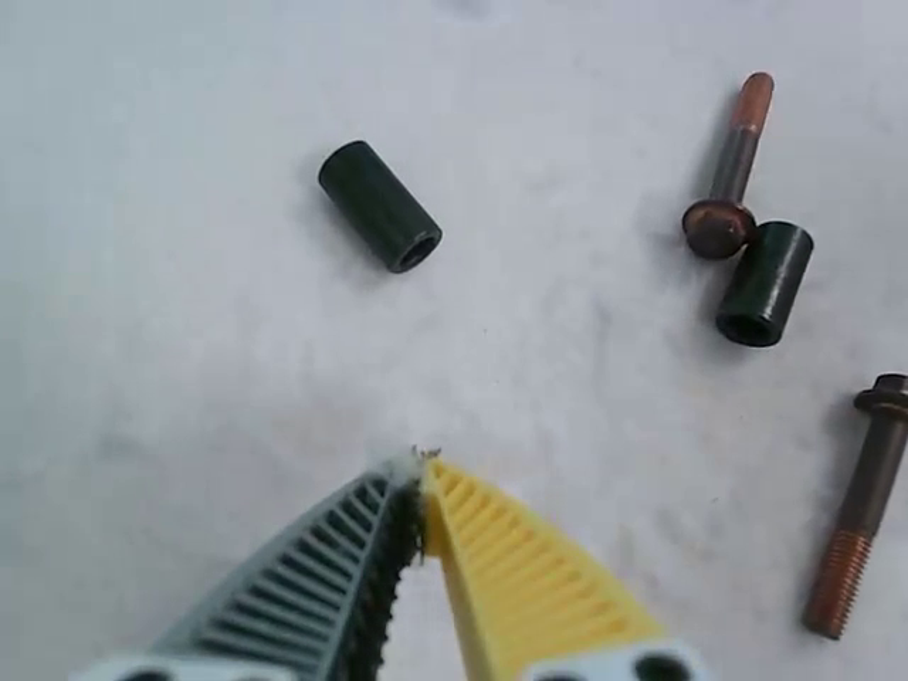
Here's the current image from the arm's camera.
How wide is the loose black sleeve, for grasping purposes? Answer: 2 centimeters
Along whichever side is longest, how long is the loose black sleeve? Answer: 4 centimeters
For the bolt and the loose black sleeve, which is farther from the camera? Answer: the bolt
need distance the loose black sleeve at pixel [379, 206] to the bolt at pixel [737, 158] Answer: 12 centimeters
